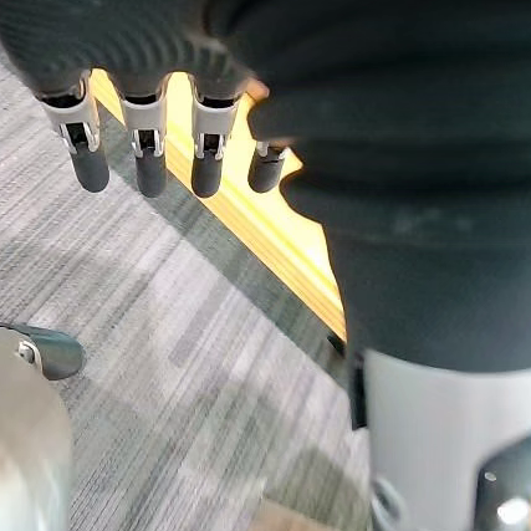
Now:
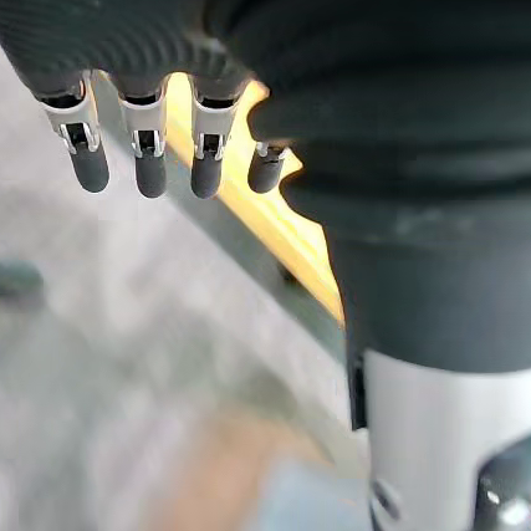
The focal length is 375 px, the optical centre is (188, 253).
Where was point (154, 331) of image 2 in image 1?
[199, 411]
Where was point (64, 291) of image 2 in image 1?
[107, 366]
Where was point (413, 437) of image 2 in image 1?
on the gripper
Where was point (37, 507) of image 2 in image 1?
out of view
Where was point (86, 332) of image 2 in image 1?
[128, 411]
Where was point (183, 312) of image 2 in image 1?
[230, 391]
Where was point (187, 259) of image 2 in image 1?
[234, 332]
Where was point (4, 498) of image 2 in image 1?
out of view
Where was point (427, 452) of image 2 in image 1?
on the gripper
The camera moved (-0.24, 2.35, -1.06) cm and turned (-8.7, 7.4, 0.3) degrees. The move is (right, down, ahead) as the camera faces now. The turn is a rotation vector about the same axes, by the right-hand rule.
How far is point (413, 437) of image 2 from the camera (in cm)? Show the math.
In image 1: it moves with the camera, so can't triangulate
Estimated depth: about 6.9 cm
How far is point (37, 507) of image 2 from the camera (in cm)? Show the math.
In image 1: out of view, so can't triangulate
Estimated depth: about 48.0 cm
